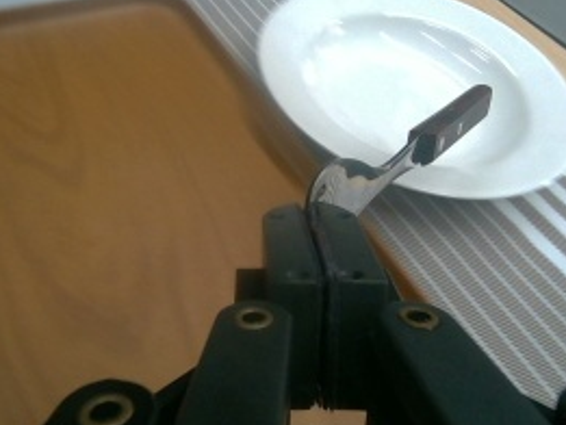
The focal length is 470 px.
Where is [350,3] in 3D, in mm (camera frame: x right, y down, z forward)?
(49, -152, 345)

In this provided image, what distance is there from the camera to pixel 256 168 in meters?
0.27

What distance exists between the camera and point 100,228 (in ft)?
0.76

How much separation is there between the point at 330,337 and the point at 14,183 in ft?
0.72

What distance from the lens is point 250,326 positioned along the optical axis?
0.07 metres

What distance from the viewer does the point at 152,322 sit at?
0.681ft

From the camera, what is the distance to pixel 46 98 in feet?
0.91

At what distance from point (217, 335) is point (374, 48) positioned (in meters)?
0.32

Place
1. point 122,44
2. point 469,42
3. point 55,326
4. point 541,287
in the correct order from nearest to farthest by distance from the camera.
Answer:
point 55,326
point 541,287
point 122,44
point 469,42

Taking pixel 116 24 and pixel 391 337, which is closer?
pixel 391 337

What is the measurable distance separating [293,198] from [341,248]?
171mm

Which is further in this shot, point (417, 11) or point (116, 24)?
point (417, 11)

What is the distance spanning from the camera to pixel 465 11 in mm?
359

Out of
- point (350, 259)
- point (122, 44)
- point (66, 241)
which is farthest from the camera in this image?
point (122, 44)

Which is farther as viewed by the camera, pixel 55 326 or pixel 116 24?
pixel 116 24

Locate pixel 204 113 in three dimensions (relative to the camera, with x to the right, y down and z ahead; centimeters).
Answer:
(-4.9, -6.1, 29.2)

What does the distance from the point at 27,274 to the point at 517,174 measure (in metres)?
0.26

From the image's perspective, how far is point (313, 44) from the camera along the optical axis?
1.053 feet

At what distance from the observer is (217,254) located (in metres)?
0.23

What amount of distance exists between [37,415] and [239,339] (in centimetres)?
15.5

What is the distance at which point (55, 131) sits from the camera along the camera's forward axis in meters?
0.26

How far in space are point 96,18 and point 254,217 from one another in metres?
0.20

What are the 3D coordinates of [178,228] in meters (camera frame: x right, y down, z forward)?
(-0.053, 0.008, 0.239)
